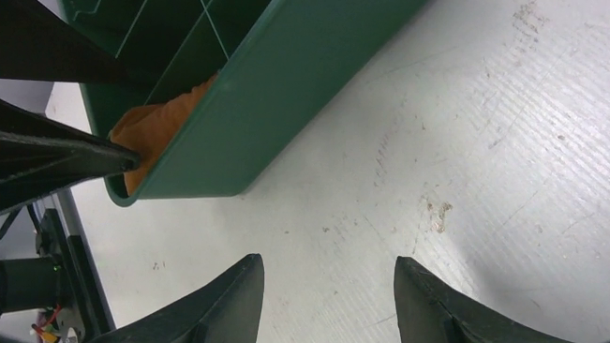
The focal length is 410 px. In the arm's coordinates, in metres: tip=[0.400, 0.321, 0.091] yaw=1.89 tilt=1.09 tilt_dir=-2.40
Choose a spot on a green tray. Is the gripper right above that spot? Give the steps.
Green tray: pixel (287, 41)
Where the gripper would land: (421, 258)
Gap right in the image ~ -0.031 m
Gap up in the image ~ 0.099 m
Image right, in the arm's axes = (cos(yaw), sin(yaw)) = (cos(1.89), sin(1.89)) = (-0.314, 0.949)
Image up, in the arm's axes = (-sin(yaw), cos(yaw)) = (-0.949, -0.314)
Move = gap right * image right + gap up * image up = -0.031 * (-0.314, 0.949) + 0.099 * (-0.949, -0.314) = (-0.084, -0.061) m
New position = tip + move = (0.400, 0.321) + (-0.084, -0.061) = (0.316, 0.260) m
Distance to move = sqrt((-0.084)**2 + (-0.061)**2) = 0.104 m
Lined up (within 0.02 m)? 0.104 >= 0.02, so no
